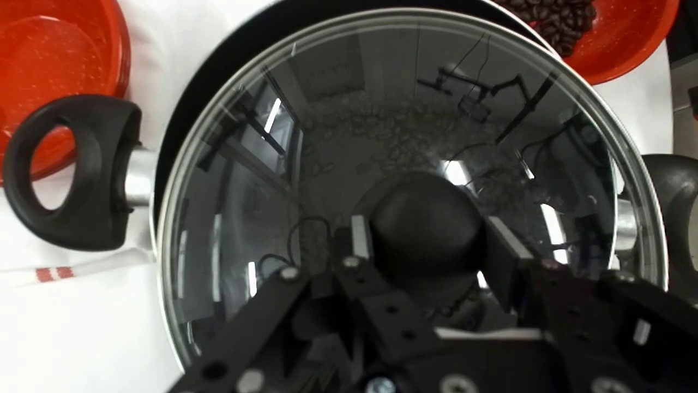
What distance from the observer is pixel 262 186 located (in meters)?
0.219

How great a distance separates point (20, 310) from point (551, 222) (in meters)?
0.373

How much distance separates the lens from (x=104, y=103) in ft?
0.722

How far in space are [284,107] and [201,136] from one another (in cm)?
4.8

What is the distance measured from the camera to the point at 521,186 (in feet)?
0.714

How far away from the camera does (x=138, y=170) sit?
220 millimetres

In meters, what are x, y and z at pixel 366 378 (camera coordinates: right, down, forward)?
(0.004, 0.039, 0.087)

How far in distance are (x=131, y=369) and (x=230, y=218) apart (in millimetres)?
178

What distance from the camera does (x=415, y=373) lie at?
0.075m

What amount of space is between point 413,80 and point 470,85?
0.107ft

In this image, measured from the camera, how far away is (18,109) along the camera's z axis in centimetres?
29.8

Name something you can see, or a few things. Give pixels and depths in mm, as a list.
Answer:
- lid (403,147): 221 mm
- pot handle (104,174): 212 mm

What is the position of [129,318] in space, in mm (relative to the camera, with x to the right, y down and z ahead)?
(-167, 92, 304)

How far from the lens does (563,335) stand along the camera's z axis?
0.089 metres

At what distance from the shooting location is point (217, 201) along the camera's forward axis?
0.215 m

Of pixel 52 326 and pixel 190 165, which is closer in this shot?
pixel 190 165

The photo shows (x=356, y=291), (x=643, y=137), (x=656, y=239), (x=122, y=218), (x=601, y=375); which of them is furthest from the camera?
(x=643, y=137)

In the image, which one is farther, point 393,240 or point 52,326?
point 52,326
